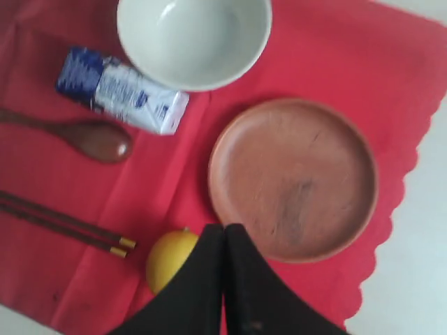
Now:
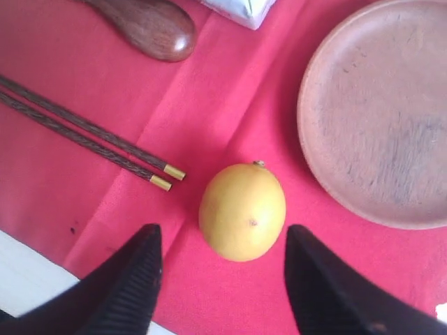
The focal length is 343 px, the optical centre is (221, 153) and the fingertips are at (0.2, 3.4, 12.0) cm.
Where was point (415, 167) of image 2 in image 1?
[302, 215]
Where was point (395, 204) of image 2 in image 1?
[293, 246]
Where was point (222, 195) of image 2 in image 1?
[158, 259]
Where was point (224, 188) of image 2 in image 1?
[157, 253]
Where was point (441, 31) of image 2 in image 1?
[298, 121]
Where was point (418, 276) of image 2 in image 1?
[322, 296]
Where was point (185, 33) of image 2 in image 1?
[123, 142]
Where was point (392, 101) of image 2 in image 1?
[276, 171]
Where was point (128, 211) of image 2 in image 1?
[96, 277]
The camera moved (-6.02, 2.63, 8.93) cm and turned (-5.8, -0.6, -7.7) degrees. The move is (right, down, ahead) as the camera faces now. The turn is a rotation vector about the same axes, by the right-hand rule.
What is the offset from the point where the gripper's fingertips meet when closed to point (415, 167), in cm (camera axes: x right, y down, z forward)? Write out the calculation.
Match in image 1: (302, 215)
Lens distortion: small
With the camera's turn undone = (302, 215) rotated by (5.8, 0.6, 7.7) degrees = (298, 190)
Shift in x = 298 - 415 = -117 px
Pixels from centre = 298 - 221 = 77 px
Depth = (focal length * move right - pixels from centre * move ahead) / shift = (343 * (-6.02) - 77 * 8.93) / (-117) = (-2064.86 - 687.61) / (-117) = -2752.47 / (-117) = 23.5 cm
Right of the camera ~ 13.1 cm
Down from the camera ~ 0.9 cm
Offset = (right, down, depth) - fingertips = (13.1, 0.9, 23.5) - (0.2, 3.4, 12.0) = (12.9, -2.5, 11.5) cm
Is that point where the fingertips would close? no
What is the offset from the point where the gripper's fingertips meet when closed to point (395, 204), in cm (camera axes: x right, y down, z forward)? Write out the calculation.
Match in image 1: (293, 246)
Lens distortion: small
With the camera's turn undone = (293, 246) rotated by (5.8, 0.6, 7.7) degrees = (284, 219)
Shift in x = 284 - 395 = -111 px
Pixels from centre = 284 - 221 = 63 px
Depth = (focal length * move right - pixels from centre * move ahead) / shift = (343 * (-6.02) - 63 * 8.93) / (-111) = (-2064.86 - 562.59) / (-111) = -2627.45 / (-111) = 23.7 cm
Right of the camera ~ 11.8 cm
Down from the camera ~ 3.5 cm
Offset = (right, down, depth) - fingertips = (11.8, 3.5, 23.7) - (0.2, 3.4, 12.0) = (11.6, 0.1, 11.7) cm
Is that point where the fingertips would close? no
